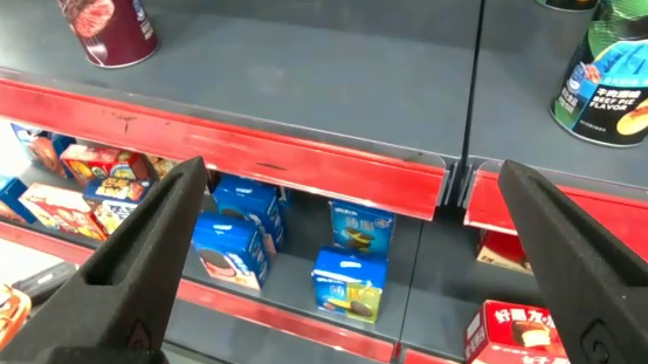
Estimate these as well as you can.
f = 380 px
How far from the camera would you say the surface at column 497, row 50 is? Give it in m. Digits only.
0.322
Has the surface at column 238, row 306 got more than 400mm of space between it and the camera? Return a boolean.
True
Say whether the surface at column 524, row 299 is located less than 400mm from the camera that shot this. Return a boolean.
False
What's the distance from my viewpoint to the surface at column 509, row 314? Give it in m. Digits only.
0.441
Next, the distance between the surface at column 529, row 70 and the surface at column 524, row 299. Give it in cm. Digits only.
37.9
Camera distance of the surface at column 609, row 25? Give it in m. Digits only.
0.202
